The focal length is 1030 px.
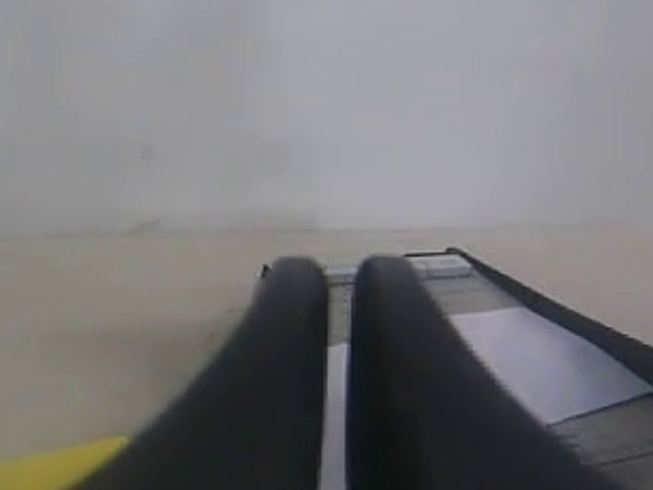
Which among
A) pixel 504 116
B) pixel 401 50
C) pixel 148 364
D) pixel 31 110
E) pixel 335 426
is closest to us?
pixel 335 426

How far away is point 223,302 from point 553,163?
0.401m

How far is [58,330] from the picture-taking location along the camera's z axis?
0.622 metres

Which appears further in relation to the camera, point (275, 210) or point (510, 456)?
point (275, 210)

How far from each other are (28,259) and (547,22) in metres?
0.474

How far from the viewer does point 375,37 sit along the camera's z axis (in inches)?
31.29

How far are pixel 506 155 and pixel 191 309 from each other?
37.1 cm

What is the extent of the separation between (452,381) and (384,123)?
0.760 m

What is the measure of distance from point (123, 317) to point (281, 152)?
211 millimetres

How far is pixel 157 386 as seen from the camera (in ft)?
1.941

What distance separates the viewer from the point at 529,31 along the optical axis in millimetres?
870

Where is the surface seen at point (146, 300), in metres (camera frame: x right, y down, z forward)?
(-0.116, 0.035, 0.680)

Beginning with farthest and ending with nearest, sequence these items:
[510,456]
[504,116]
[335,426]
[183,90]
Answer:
[504,116] > [183,90] > [335,426] > [510,456]

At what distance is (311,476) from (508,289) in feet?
2.177

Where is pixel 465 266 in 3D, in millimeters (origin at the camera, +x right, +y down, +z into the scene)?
(99, 15, 740)

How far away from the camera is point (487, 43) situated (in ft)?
2.797

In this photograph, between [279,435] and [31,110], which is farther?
[31,110]

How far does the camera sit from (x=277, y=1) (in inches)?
29.00

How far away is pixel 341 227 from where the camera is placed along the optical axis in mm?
870

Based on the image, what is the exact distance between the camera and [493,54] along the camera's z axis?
2.831 feet

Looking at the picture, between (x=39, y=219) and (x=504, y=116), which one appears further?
(x=504, y=116)

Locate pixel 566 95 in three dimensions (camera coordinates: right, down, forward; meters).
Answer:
(0.219, -0.136, 0.928)

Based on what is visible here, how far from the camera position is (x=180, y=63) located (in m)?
0.724
